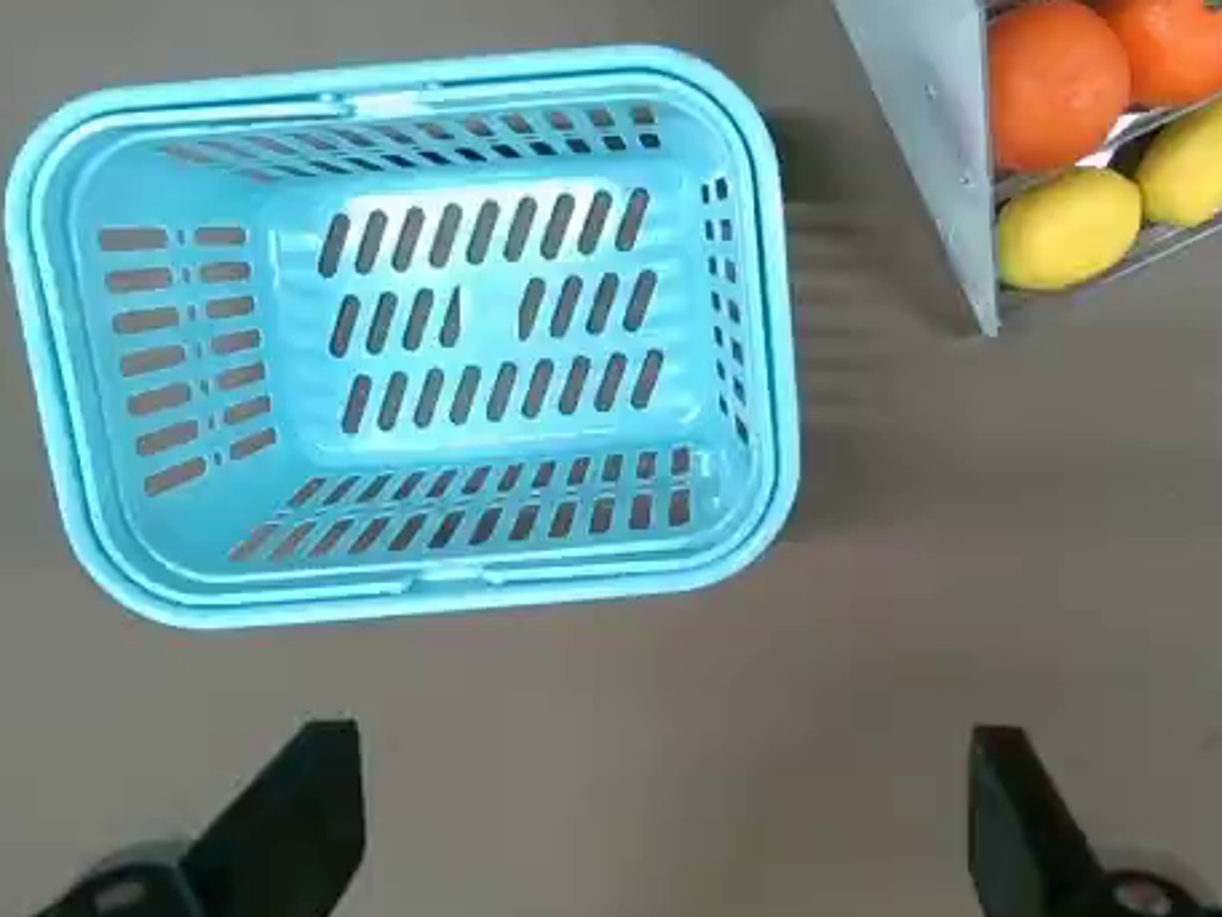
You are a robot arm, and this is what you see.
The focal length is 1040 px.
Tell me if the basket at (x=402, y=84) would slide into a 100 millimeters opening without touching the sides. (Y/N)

N.

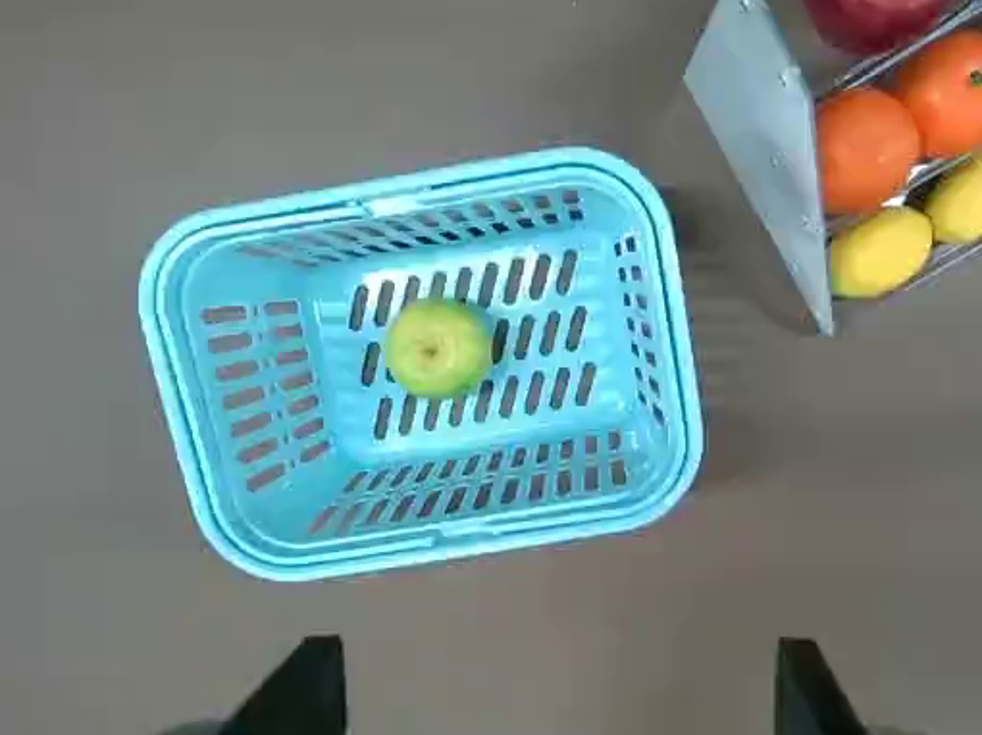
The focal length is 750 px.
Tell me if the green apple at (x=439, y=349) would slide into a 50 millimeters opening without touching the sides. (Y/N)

N.

